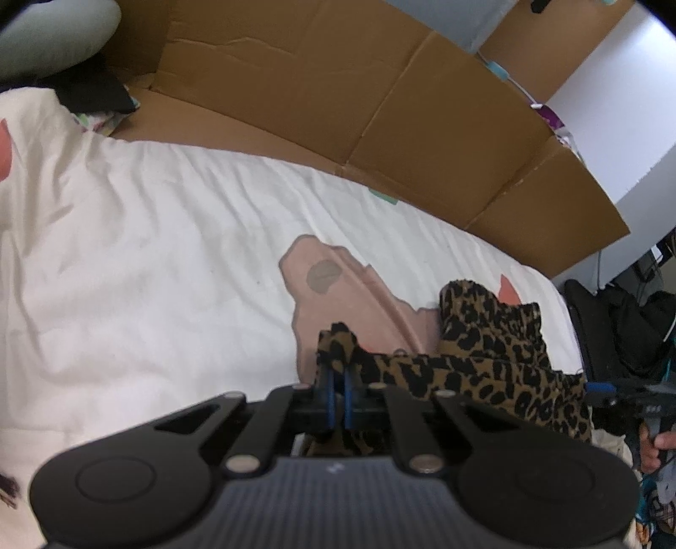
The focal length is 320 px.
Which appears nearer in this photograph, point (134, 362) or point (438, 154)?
point (134, 362)

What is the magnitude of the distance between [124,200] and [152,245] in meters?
0.048

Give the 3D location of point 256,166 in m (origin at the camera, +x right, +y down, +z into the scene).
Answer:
(-0.073, -0.117, 0.260)

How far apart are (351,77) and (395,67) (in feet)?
0.169

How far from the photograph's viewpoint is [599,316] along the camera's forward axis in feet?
1.586

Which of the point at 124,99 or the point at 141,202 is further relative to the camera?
the point at 124,99

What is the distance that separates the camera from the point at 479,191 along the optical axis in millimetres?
384

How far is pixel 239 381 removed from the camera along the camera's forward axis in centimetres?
16.1

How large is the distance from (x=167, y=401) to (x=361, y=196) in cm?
26.6

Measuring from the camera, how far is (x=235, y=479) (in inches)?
2.06

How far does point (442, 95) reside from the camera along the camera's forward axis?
0.963 ft

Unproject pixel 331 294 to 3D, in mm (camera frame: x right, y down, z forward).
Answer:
(-4, -1, 225)

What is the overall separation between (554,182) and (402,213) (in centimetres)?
22.8

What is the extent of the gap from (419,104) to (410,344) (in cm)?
27.5

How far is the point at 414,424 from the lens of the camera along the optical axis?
0.074 meters

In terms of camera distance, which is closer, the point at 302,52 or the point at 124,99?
the point at 124,99

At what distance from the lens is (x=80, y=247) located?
0.466ft

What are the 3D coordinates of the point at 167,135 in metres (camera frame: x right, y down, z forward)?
(-0.182, -0.172, 0.265)

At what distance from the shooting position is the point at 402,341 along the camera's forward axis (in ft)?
0.769

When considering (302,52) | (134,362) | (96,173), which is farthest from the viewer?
(302,52)

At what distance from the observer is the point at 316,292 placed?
22.0 cm

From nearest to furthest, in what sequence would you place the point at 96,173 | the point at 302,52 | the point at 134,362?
the point at 134,362 → the point at 96,173 → the point at 302,52

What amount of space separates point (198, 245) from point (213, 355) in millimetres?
76
